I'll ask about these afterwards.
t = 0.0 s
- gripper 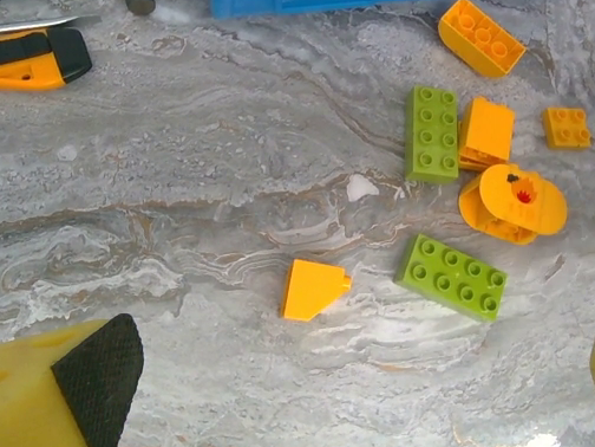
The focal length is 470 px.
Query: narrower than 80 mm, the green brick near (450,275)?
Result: Yes
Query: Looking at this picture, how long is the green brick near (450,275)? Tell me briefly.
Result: It's 67 mm long.
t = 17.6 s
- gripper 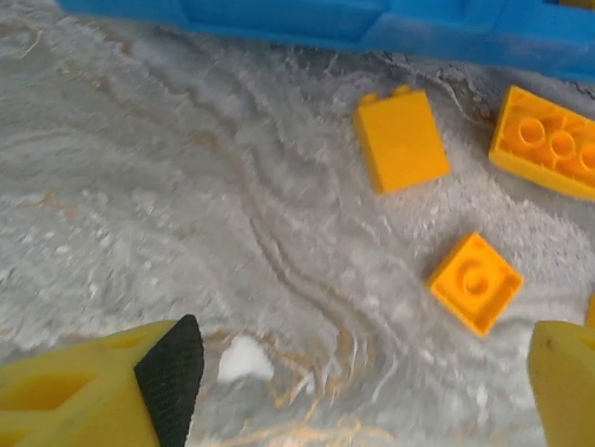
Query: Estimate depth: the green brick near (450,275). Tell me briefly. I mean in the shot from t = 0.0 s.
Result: Around 284 mm.
